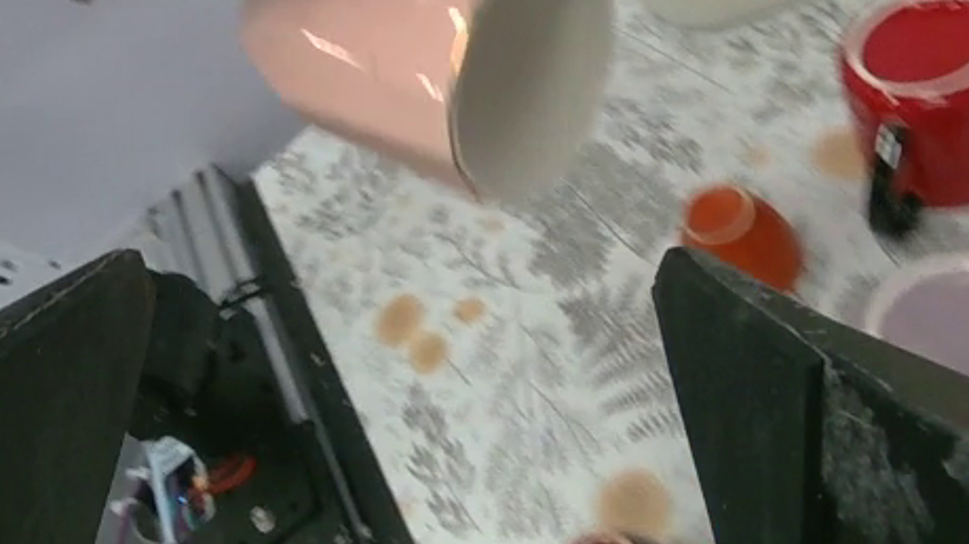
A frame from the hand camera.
Prompt: Side offset from my fingertips to the pale pink mug at pixel 433,57?
Response: Right: 0.8 cm.

Prompt: Estimate the distance from the camera to the red cup at pixel 936,70.
Response: About 43.0 cm.

Prompt: Say whether the arm needs to shift left or right to align with the red cup at pixel 936,70.
Response: Right.

Prompt: Forward gap along the tool axis between gripper tips and the pale pink mug at pixel 433,57?
Response: About 9.6 cm.

